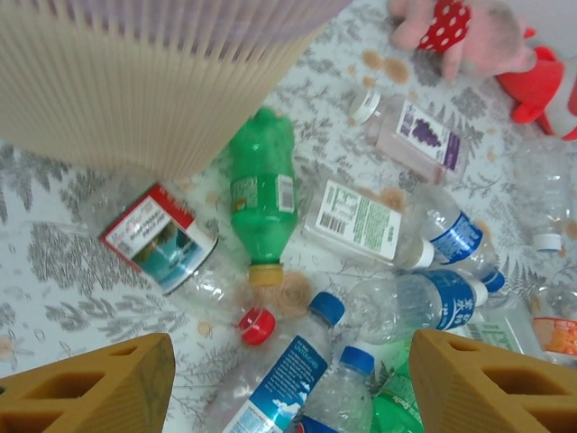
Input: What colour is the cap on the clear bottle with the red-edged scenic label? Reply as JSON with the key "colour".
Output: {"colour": "red"}
Input: please estimate depth for the red-and-teal label at <162, 239>
Output: 25.2 centimeters
Input: How much distance lies between pixel <480, 81> and the green bottle at <261, 194>, point to point?
Output: 46.2 centimeters
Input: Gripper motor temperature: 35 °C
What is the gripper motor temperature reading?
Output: 35 °C
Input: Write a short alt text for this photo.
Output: Gripper fingers above an assortment of plastic bottles on a leaf-patterned surface.
Input: Can you tell if the green bottle at <261, 194> is closer to the camera than pixel <509, 240>? (yes/no)
Output: Yes
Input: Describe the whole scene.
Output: Many plastic bottles, some clear and some green, lie scattered on a pale surface with a grey leafy pattern. Soft toys in pink, red and white sit at the top right, and a ribbed cream-coloured object fills the top left. Two yellow-orange gripper fingers reach in from the bottom edge.
